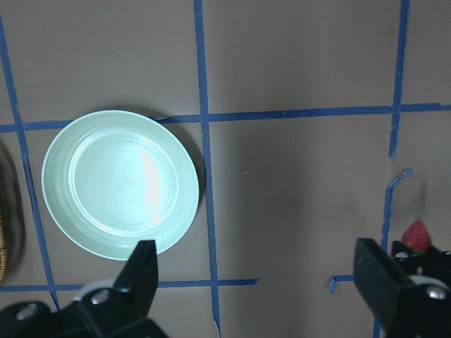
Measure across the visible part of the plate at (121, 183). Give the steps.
True size ≈ 19.5 cm
Edges: (44, 198), (195, 169)
Size in pixels = √((195 − 44)² + (198 − 169)²) = 154 px
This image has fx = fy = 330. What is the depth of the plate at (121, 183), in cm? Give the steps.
Depth = focal length × true size ÷ size in pixels = 330 × 19.5 ÷ 154 = 41.8 cm
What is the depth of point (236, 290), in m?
0.473
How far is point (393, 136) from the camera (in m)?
0.414
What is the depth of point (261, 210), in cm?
44.2
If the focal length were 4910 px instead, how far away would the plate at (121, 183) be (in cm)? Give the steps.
Depth = focal length × true size ÷ size in pixels = 4910 × 19.5 ÷ 154 = 621.7 cm
